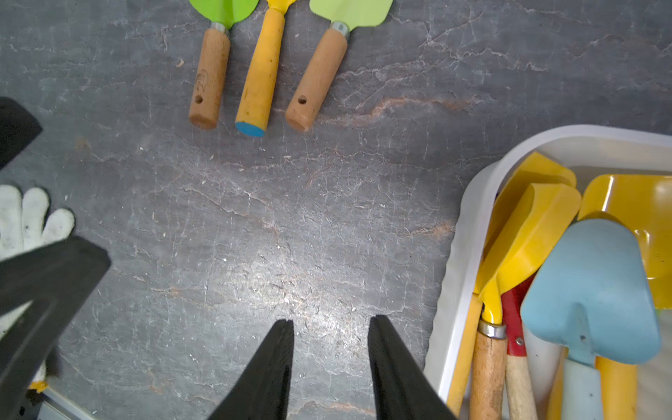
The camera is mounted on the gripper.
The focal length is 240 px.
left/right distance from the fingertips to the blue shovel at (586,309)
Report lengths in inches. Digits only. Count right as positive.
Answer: +7.4
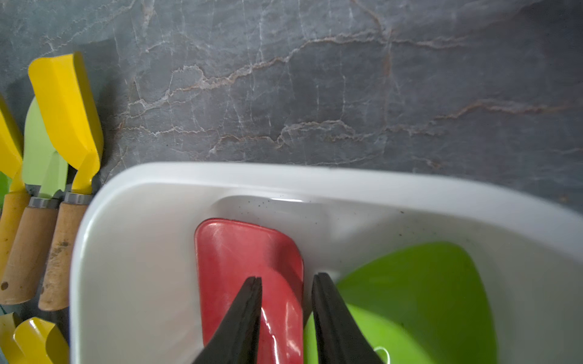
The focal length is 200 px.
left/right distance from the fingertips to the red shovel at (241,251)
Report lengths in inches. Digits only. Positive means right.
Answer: -1.0
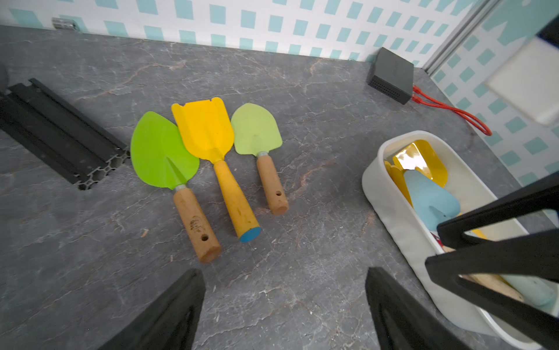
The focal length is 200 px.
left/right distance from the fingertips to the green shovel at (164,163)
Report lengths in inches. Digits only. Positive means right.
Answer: -5.9
